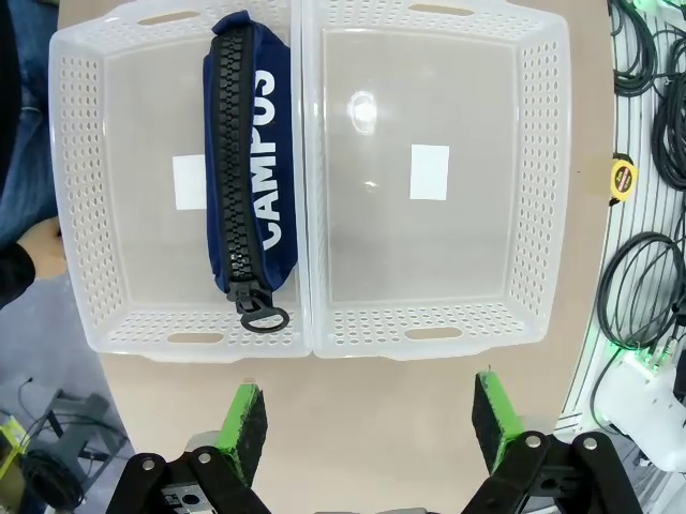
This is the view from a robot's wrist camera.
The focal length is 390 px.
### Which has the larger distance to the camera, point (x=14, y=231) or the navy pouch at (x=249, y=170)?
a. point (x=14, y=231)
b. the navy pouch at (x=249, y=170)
a

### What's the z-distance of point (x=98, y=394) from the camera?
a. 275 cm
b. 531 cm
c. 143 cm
c

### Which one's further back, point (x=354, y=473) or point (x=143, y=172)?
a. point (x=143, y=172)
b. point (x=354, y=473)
b

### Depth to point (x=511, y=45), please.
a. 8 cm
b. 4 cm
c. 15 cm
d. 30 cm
d

